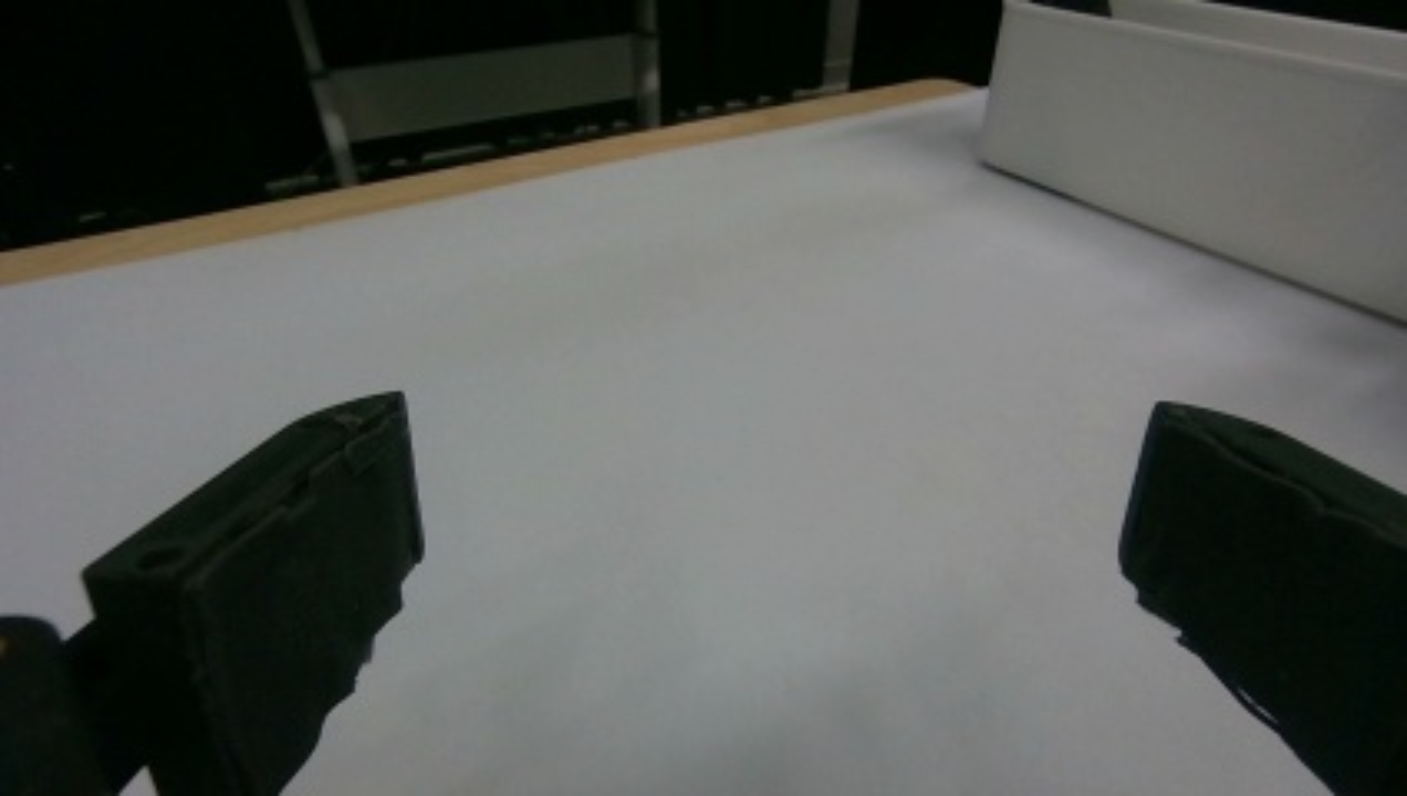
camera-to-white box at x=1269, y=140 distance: 329 millimeters
